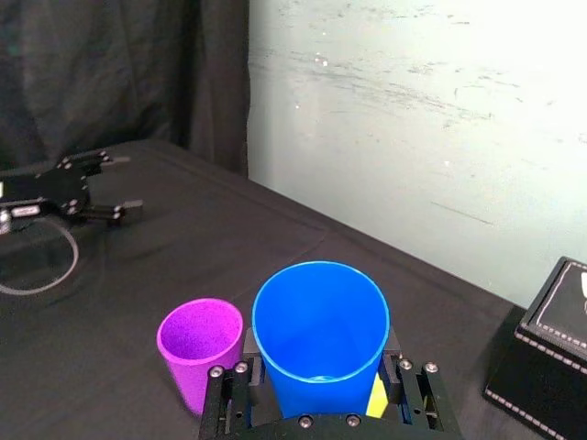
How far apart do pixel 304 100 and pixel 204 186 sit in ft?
1.205

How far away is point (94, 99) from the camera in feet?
2.451

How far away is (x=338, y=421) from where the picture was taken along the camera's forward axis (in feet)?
0.386

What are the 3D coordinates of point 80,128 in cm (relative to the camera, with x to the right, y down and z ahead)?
(-46.3, -20.7, 76.4)

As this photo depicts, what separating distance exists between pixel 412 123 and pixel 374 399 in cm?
58.9

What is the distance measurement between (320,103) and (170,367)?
28.14 inches

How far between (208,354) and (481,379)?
0.841ft

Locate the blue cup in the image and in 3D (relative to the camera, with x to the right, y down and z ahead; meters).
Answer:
(320, 335), at (0.013, 0.060, 0.198)

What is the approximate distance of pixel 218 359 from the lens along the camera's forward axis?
257mm

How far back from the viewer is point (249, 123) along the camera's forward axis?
105.4 centimetres

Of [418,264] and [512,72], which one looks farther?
[512,72]

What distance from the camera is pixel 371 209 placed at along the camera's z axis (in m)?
0.851

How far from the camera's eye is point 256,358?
0.525 ft

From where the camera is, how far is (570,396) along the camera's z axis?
10.36 inches

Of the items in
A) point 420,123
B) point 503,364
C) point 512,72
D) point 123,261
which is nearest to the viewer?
point 503,364

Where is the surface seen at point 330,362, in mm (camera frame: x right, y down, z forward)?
(19, 79, 209)

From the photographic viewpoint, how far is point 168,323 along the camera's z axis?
0.943 feet

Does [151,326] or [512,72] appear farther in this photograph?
[512,72]

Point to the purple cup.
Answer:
[199, 348]
